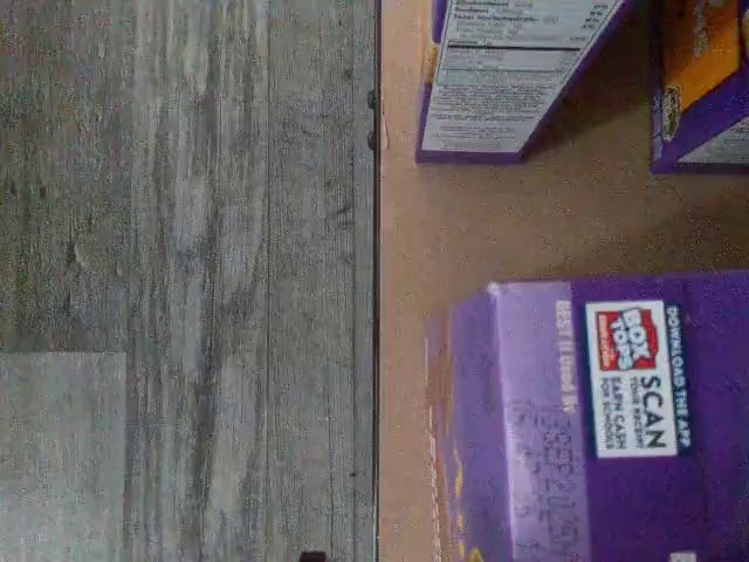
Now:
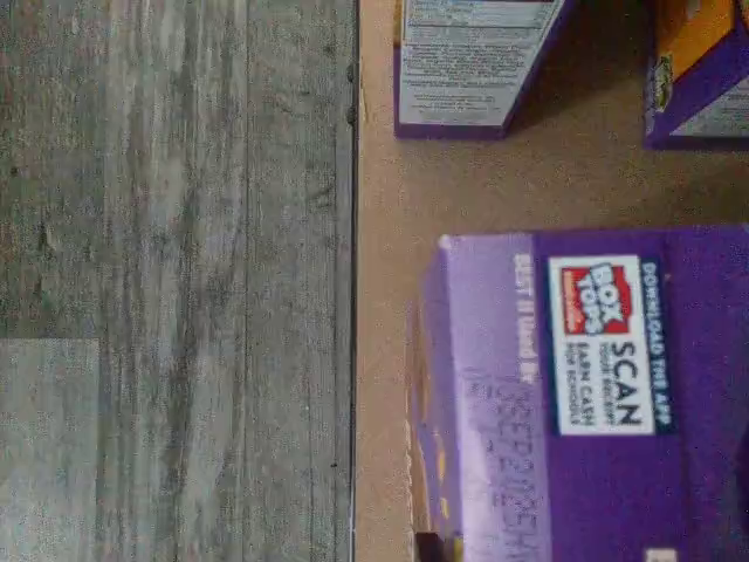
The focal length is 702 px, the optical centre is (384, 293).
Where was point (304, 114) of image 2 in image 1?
[324, 136]
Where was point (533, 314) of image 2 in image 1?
[572, 353]
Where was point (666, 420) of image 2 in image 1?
[687, 443]
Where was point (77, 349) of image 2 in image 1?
[105, 362]
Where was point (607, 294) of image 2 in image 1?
[637, 334]
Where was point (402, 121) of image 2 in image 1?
[424, 148]
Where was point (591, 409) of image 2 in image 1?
[624, 435]
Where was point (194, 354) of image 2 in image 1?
[218, 366]
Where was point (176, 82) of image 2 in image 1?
[200, 105]
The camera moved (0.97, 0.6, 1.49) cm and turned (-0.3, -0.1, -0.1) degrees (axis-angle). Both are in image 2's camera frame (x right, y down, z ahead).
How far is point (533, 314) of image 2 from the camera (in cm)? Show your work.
Match in image 1: (572, 353)
Lens distortion: small
Corrected for the turn = (572, 353) rotated by (0.3, 0.1, 0.1) degrees = (573, 350)
Shift in x = 573 - 533 = 40 px
Pixels from centre = 573 - 384 = 189 px
Depth = (focal length * move right - pixels from centre * move ahead) / shift = (702 * 0.97 - 189 * 1.49) / 40 = (680.94 - 281.61) / 40 = 399.33 / 40 = 10.0 cm
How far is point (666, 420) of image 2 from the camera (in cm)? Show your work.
Match in image 1: (687, 443)
Lens distortion: small
Corrected for the turn = (687, 443) rotated by (0.3, 0.1, 0.1) degrees = (688, 440)
Shift in x = 688 - 666 = 22 px
Pixels from centre = 688 - 384 = 304 px
Depth = (focal length * move right - pixels from centre * move ahead) / shift = (702 * 0.97 - 304 * 1.49) / 22 = (680.94 - 452.96) / 22 = 227.98 / 22 = 10.4 cm
